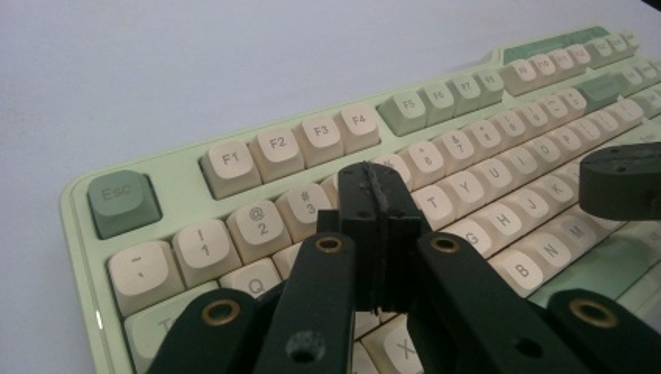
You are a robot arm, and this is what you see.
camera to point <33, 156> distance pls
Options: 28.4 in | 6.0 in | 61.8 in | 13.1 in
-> 6.0 in
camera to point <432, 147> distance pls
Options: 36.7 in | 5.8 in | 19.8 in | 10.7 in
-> 5.8 in
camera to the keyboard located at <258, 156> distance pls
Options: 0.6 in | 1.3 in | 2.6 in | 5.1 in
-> 5.1 in
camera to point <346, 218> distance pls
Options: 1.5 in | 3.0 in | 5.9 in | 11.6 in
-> 3.0 in
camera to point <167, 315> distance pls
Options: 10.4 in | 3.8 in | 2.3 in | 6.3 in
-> 3.8 in
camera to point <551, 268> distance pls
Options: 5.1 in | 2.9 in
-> 5.1 in
